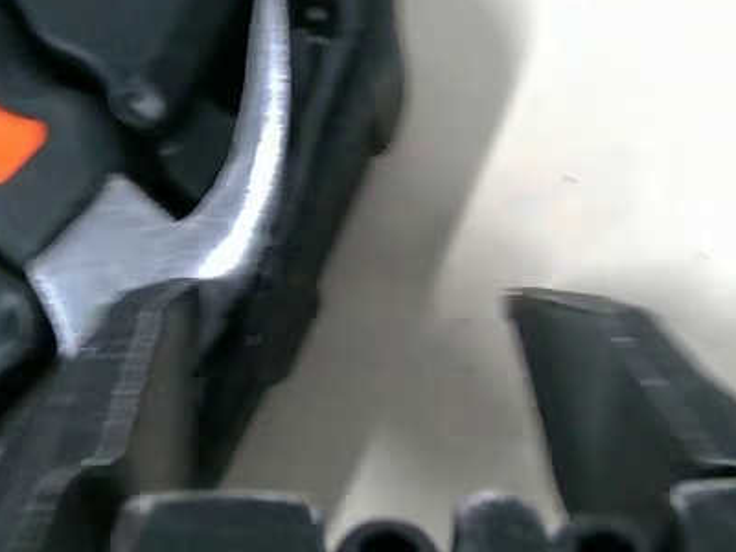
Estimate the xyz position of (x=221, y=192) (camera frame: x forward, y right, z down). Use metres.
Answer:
(0.109, -0.022, -0.013)

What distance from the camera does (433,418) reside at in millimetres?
119

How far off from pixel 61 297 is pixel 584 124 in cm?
8.7

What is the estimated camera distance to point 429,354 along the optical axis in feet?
0.398

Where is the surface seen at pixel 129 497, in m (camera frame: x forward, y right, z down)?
(0.065, -0.022, 0.020)

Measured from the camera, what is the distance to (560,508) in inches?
4.34

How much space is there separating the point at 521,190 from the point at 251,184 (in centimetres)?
4.4

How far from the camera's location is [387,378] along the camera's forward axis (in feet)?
0.400

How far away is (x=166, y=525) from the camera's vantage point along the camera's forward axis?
0.058 meters

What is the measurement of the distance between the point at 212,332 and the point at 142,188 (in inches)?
1.04

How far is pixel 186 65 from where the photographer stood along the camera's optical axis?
0.118m

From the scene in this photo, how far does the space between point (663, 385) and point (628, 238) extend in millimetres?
44

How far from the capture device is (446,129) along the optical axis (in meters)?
0.124

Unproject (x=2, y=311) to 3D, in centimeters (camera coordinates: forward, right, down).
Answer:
(11.8, -6.1, 0.6)

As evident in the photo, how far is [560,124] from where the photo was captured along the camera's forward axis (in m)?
0.119

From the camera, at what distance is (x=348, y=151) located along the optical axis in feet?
0.358

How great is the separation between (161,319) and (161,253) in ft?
0.073

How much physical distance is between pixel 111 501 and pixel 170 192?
0.064 m
